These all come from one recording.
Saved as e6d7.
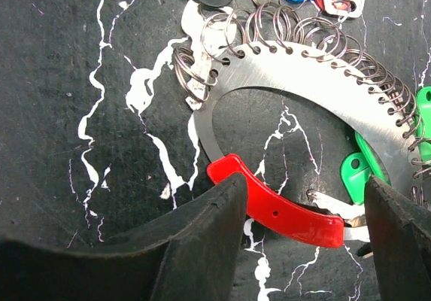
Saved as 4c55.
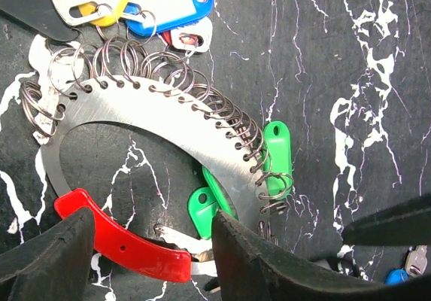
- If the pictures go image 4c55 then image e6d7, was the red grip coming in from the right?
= no
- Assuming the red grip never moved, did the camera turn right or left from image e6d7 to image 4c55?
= right
